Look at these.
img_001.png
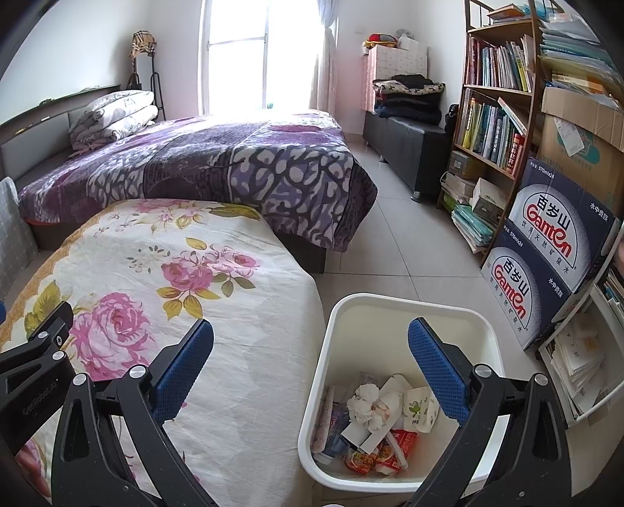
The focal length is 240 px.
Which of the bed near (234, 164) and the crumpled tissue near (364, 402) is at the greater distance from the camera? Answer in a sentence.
As for the bed near (234, 164) and the crumpled tissue near (364, 402), the farther away is the bed.

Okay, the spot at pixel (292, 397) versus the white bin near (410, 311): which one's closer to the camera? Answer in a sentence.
Comparing the spot at pixel (292, 397) and the white bin near (410, 311), the smaller distance from the camera belongs to the spot at pixel (292, 397).

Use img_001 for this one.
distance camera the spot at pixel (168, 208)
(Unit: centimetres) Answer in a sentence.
The distance from the camera to the spot at pixel (168, 208) is 45.4 cm.

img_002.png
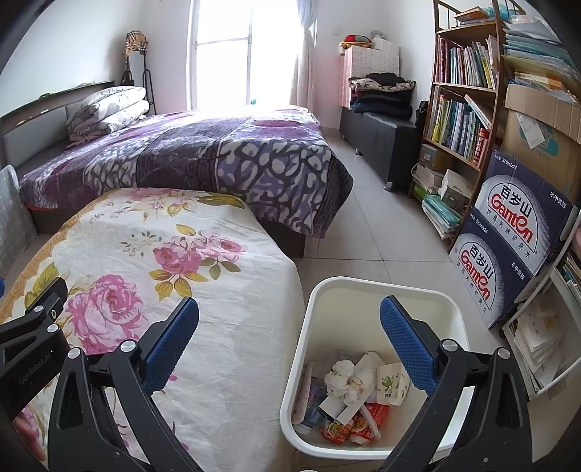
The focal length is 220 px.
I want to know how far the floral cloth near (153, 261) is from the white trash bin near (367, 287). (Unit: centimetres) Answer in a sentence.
The direct distance between the floral cloth near (153, 261) and the white trash bin near (367, 287) works out to 31.8 cm.

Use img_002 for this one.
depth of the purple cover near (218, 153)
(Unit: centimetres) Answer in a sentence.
In camera coordinates, the purple cover near (218, 153) has a depth of 51.2 cm.

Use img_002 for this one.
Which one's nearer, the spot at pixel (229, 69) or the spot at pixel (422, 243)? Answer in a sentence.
Between the spot at pixel (229, 69) and the spot at pixel (422, 243), the lens is nearest to the spot at pixel (422, 243).

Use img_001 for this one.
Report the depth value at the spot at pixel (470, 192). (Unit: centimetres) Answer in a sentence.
Judging by eye, the spot at pixel (470, 192) is 86.8 cm from the camera.

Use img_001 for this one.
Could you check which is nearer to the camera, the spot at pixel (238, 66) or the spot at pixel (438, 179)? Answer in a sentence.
For the spot at pixel (238, 66) versus the spot at pixel (438, 179), closer to the camera is the spot at pixel (438, 179).

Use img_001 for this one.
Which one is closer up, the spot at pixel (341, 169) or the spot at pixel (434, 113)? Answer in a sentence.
Comparing how far the spot at pixel (341, 169) and the spot at pixel (434, 113) are from the camera, the nearer is the spot at pixel (341, 169).

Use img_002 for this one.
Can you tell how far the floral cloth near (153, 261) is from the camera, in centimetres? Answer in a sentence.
The depth of the floral cloth near (153, 261) is 29.8 cm.

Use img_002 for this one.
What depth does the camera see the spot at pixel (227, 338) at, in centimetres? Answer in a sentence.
The distance from the camera to the spot at pixel (227, 338) is 21.8 cm.

